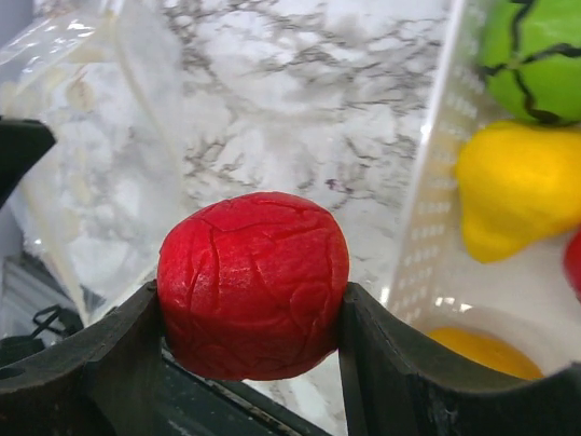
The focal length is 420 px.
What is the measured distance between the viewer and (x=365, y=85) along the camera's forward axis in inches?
12.84

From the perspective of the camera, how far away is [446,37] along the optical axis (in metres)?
0.212

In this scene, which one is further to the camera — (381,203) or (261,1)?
(261,1)

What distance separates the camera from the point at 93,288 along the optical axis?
0.549 metres

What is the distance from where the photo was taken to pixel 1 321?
711mm

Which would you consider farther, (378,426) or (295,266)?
(295,266)

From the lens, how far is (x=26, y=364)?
77mm

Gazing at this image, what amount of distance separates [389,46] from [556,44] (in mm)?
143

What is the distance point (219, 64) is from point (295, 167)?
0.437 ft

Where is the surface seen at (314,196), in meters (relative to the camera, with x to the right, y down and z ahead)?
(0.020, -0.017, 0.356)

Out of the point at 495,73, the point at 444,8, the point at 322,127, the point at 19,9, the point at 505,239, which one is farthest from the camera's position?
the point at 19,9

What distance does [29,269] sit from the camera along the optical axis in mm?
648

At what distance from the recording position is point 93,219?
1.768 ft

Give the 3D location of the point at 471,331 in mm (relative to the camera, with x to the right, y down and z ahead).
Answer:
(123, 77, 286)

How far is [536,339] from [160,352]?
24.8 cm

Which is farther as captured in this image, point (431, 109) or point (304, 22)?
point (304, 22)

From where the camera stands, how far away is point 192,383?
1.484 ft

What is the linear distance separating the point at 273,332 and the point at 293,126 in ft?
0.885

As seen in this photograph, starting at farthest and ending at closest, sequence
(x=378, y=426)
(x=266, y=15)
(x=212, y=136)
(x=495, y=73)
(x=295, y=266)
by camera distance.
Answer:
(x=212, y=136), (x=266, y=15), (x=495, y=73), (x=295, y=266), (x=378, y=426)

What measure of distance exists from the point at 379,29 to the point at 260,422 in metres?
0.362

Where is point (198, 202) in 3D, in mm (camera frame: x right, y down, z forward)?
(-94, -16, 431)

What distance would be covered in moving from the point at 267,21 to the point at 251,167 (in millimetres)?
127

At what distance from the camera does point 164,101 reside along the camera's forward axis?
0.451 meters
